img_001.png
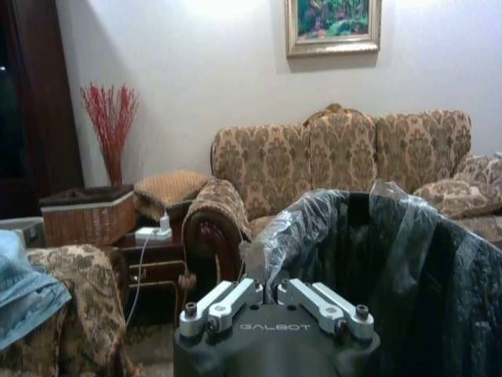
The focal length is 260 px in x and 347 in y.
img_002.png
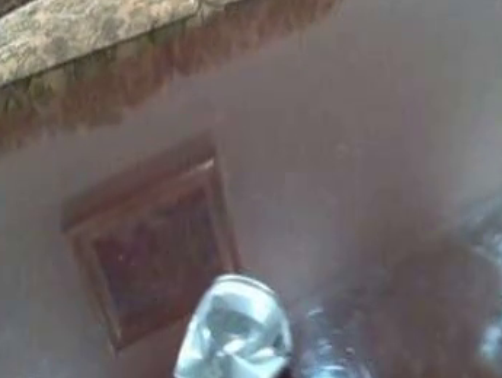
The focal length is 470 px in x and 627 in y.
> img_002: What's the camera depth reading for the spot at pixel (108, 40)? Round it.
1.1 m
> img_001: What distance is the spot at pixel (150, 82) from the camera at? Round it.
2.1 m
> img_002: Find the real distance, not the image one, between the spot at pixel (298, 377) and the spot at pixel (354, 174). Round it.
0.2 m
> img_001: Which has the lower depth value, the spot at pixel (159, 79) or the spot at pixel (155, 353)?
the spot at pixel (155, 353)
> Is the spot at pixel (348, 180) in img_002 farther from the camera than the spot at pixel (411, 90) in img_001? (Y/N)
N
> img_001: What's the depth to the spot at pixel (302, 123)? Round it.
2.1 m
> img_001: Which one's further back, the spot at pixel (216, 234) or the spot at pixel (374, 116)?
the spot at pixel (374, 116)
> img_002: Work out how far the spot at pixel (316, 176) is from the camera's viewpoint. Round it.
0.4 m
